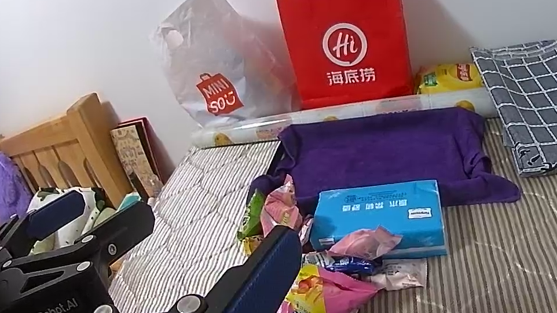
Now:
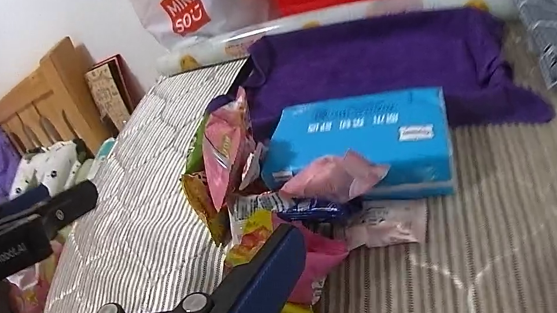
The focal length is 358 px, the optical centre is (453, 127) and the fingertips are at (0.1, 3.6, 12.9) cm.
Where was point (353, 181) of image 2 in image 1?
[379, 246]
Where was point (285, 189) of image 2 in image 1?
[331, 250]
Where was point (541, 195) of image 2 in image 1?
[508, 255]
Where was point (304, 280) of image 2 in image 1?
[343, 309]
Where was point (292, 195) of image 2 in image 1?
[334, 254]
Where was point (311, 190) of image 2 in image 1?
[351, 251]
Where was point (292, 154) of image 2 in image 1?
[333, 227]
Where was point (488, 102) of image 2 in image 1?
[471, 189]
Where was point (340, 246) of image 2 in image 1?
[370, 287]
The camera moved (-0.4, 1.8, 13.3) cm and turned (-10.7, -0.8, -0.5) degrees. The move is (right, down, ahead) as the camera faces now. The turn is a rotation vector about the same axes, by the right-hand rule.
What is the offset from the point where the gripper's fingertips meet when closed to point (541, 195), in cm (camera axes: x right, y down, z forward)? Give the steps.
Match in image 1: (508, 255)
Lens distortion: small
Without the rotation = (508, 255) rotated by (10.7, 0.8, 0.5) degrees = (510, 184)
Parallax in x = 510 - 541 = -31 px
Pixels from centre = 510 - 453 = 57 px
Depth = (focal length * move right - pixels from centre * move ahead) / parallax = (358 * (-0.4) - 57 * 13.3) / (-31) = (-143.2 - 758.1) / (-31) = -901.3 / (-31) = 29.1 cm
Right of the camera ~ 7.5 cm
Down from the camera ~ 5.7 cm
From the fingertips = (right, down, depth) - fingertips = (7.5, 5.7, 29.1) - (0.1, 3.6, 12.9) = (7.4, 2.1, 16.2) cm
Is that point where the fingertips would close? no
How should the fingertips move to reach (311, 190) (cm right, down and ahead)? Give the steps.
Match in image 1: (351, 251)
Lens distortion: large, but it mostly cancels out here
Without the rotation = (351, 251) rotated by (10.7, 0.8, 0.5) degrees = (360, 179)
Parallax in x = 360 - 311 = 49 px
Pixels from centre = 360 - 453 = -93 px
Depth = (focal length * move right - pixels from centre * move ahead) / parallax = (358 * (-0.4) - (-93) * 13.3) / 49 = (-143.2 - (-1236.9)) / 49 = 1093.7 / 49 = 22.3 cm
Right of the camera ~ -9.5 cm
Down from the camera ~ 4.2 cm
From the fingertips = (right, down, depth) - fingertips = (-9.5, 4.2, 22.3) - (0.1, 3.6, 12.9) = (-9.6, 0.6, 9.4) cm
Is that point where the fingertips would close? no
